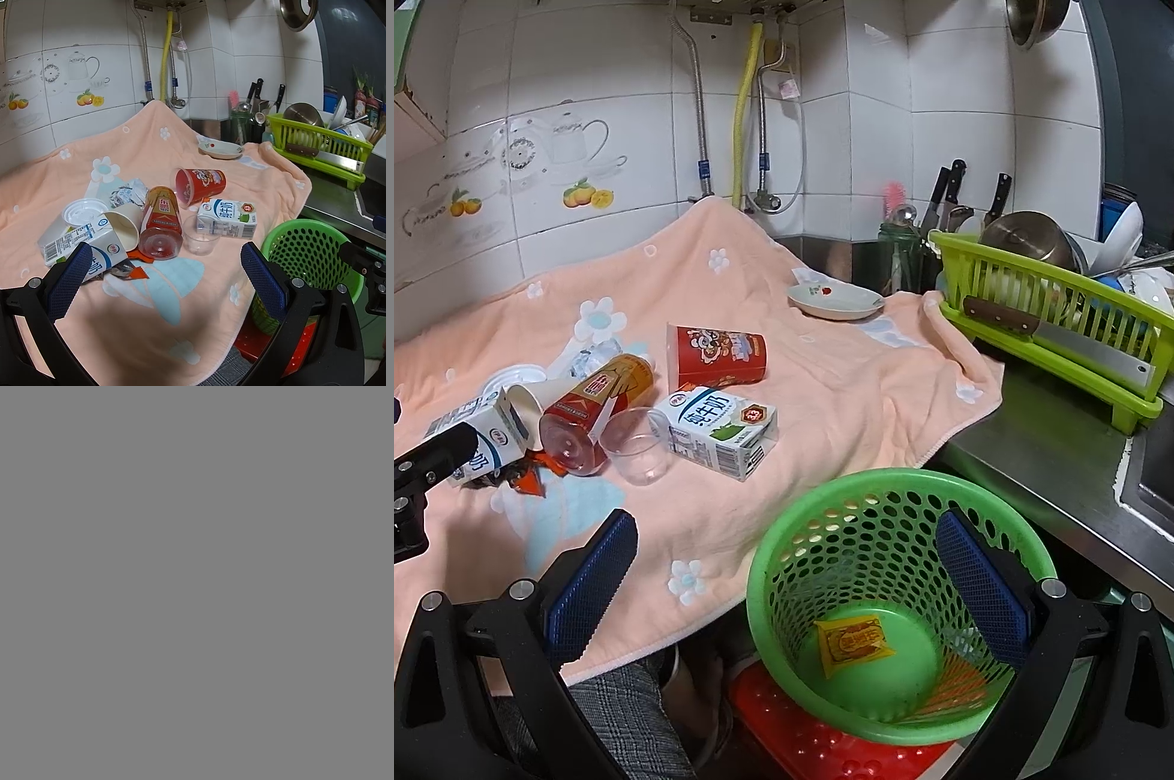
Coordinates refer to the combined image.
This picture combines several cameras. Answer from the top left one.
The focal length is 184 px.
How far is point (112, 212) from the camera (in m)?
0.271
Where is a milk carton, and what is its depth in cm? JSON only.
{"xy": [227, 218], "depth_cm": 30.2}
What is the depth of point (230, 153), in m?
0.690
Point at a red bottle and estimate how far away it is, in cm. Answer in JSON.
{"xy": [161, 223], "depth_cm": 26.3}
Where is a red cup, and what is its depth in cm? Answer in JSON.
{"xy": [200, 184], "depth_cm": 37.9}
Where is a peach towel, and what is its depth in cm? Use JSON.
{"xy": [26, 214], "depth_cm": 40.8}
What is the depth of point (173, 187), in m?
0.484
